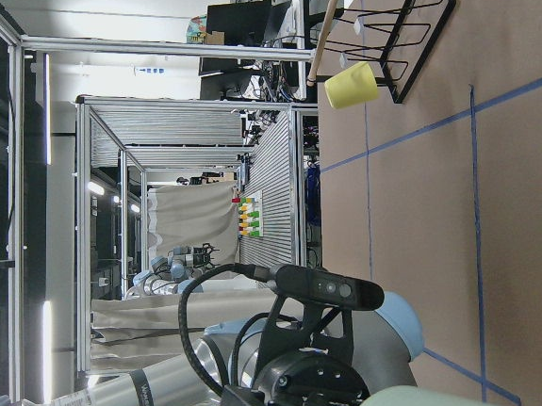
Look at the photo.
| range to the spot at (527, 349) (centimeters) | 55 |
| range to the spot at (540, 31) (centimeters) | 51 |
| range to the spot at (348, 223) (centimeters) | 118 |
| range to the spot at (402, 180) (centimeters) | 87 |
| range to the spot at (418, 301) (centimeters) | 82 |
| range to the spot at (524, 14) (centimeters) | 54 |
